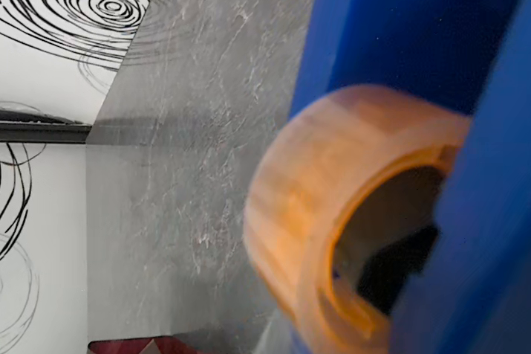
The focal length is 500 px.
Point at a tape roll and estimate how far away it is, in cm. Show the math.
Position in the image: (353, 170)
Edges: (300, 335), (383, 87)
Apparent span = sqrt((383 - 300)^2 + (335 - 87)^2) = 262 px
Physical span ≈ 3.9 cm
Distance from the camera = focal length * physical span / apparent span = 500 * 3.9 / 262 = 7.4 cm
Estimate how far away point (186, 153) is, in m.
0.378
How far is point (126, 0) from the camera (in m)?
0.577
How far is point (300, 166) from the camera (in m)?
0.079
